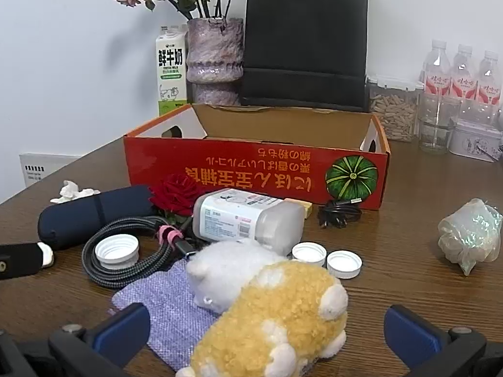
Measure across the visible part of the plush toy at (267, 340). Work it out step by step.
True size ~ 5.3 cm
Edges: (227, 310), (306, 368)
Size in the image = sqrt((306 - 227)**2 + (368 - 310)**2) = 98 px
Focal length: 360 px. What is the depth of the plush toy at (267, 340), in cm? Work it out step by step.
Depth = focal length * true size / size in the image = 360 * 5.3 / 98 = 19.5 cm
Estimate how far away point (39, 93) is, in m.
1.023
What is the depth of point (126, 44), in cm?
86.7
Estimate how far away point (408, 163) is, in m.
0.570
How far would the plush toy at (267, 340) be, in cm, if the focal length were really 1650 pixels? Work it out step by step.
Depth = focal length * true size / size in the image = 1650 * 5.3 / 98 = 89.2 cm
